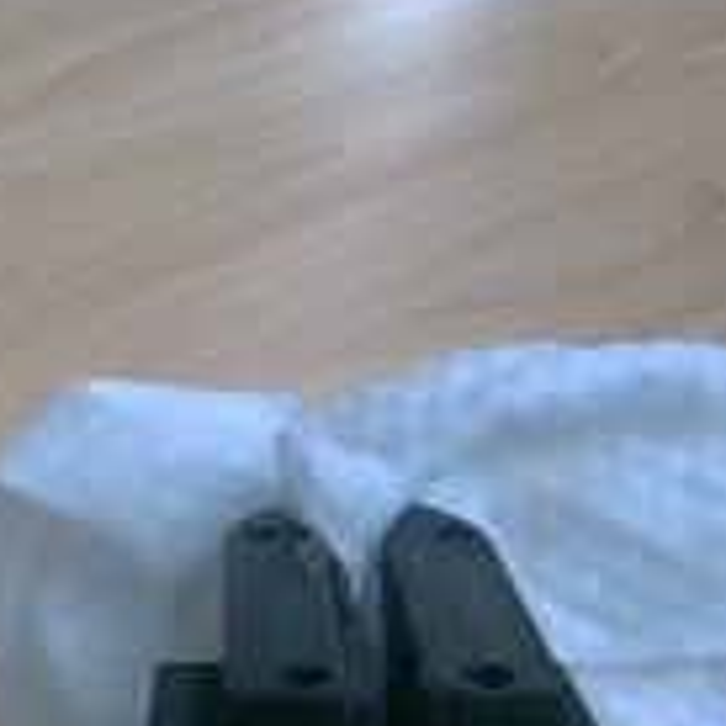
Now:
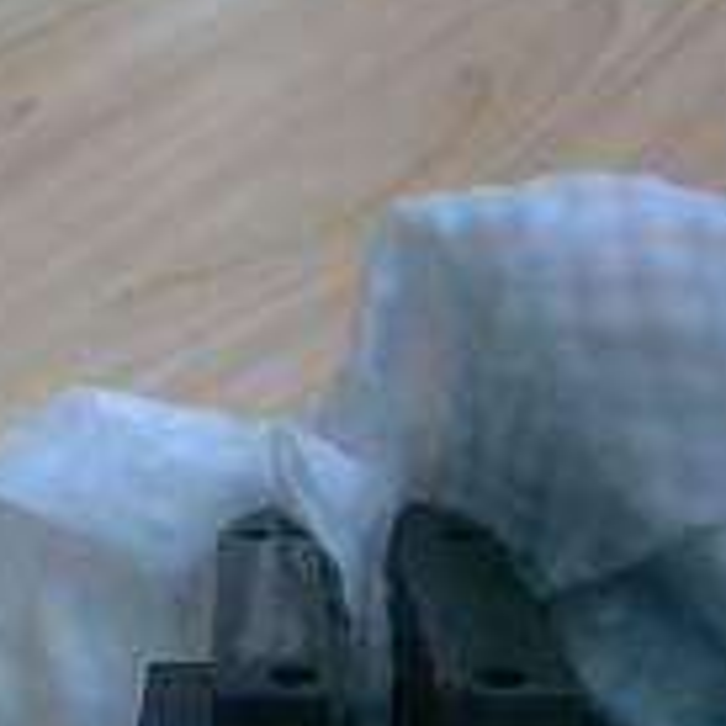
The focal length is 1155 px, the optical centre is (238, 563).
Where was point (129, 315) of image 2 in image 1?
[416, 328]
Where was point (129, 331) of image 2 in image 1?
[416, 340]
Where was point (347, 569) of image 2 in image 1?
moved
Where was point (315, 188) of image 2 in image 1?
[572, 256]
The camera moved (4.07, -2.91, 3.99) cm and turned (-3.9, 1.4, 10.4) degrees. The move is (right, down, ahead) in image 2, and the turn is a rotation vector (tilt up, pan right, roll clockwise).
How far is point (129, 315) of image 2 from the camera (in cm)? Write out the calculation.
Match in image 1: (416, 328)
Lens distortion: small
Corrected for the turn = (416, 328) rotated by (3.9, -1.4, -10.4) degrees = (337, 220)
Disparity in x = 337 - 129 = 208 px
Pixels from centre = 337 - 238 = 99 px
Depth = (focal length * move right - pixels from centre * move ahead) / disparity = (1155 * 4.07 - 99 * 3.99) / 208 = (4700.85 - 395.01) / 208 = 4305.84 / 208 = 20.7 cm
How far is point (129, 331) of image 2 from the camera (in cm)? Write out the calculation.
Match in image 1: (416, 340)
Lens distortion: small
Corrected for the turn = (416, 340) rotated by (3.9, -1.4, -10.4) degrees = (339, 232)
Disparity in x = 339 - 129 = 210 px
Pixels from centre = 339 - 238 = 101 px
Depth = (focal length * move right - pixels from centre * move ahead) / disparity = (1155 * 4.07 - 101 * 3.99) / 210 = (4700.85 - 402.99) / 210 = 4297.86 / 210 = 20.5 cm
